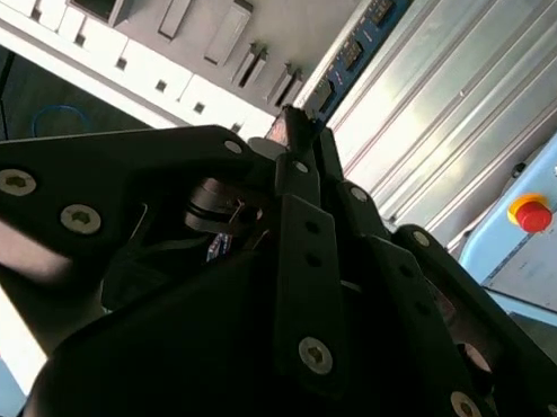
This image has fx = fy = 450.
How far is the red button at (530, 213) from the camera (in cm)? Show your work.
True size ≈ 2.9 cm
Opposite edges: (522, 205), (545, 228)
Apparent size = √((545 - 522)² + (228 - 205)²) = 33 px
Distance = focal length · true size / apparent size = 450 · 2.9 / 33 = 39.5 cm
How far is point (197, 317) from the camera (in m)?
0.071
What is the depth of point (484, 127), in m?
0.426
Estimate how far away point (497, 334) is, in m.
0.102
